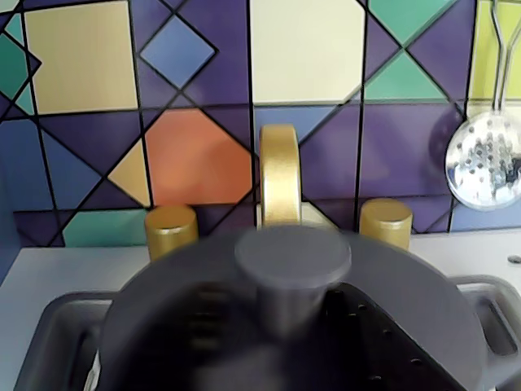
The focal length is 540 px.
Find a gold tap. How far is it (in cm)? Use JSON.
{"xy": [278, 175], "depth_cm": 22.8}
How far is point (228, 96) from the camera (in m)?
0.29
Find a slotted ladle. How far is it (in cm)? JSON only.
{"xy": [484, 159], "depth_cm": 28.7}
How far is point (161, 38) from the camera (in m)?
0.28
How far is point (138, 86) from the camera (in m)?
0.29
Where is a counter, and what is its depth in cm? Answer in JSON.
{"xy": [57, 273], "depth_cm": 32.5}
